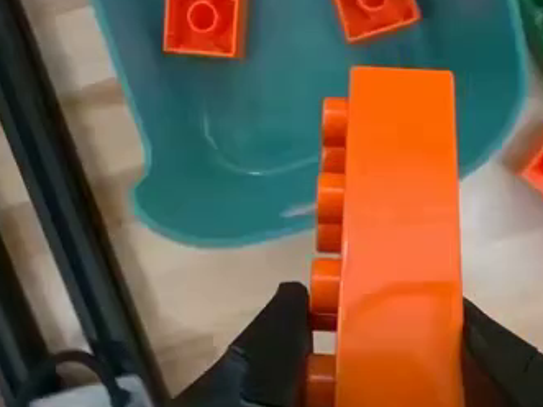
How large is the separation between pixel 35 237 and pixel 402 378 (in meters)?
0.247

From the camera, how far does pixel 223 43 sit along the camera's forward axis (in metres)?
0.238

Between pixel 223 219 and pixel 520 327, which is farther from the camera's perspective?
pixel 520 327

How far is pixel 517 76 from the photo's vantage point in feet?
0.555

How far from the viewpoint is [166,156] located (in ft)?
0.742

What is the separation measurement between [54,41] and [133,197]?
11.9 centimetres

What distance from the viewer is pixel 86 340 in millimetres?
272

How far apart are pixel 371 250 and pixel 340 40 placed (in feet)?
0.591

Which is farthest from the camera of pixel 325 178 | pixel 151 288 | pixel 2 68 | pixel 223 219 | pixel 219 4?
pixel 151 288

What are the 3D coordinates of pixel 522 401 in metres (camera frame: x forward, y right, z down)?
(0.059, 0.029, 0.023)

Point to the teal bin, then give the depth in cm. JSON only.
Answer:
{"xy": [284, 174], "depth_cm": 25.5}

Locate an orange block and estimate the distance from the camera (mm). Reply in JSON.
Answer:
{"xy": [399, 242], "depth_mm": 89}

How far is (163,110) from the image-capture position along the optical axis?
23.7cm

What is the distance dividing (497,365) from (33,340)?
0.269 meters

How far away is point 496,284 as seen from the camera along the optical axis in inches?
10.25

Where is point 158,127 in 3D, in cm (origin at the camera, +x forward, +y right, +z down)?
(22.8, -4.6, -3.2)

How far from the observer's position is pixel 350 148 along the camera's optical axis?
9.7cm

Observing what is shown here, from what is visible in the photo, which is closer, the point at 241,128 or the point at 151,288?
the point at 241,128

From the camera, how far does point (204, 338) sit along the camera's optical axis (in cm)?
28.5
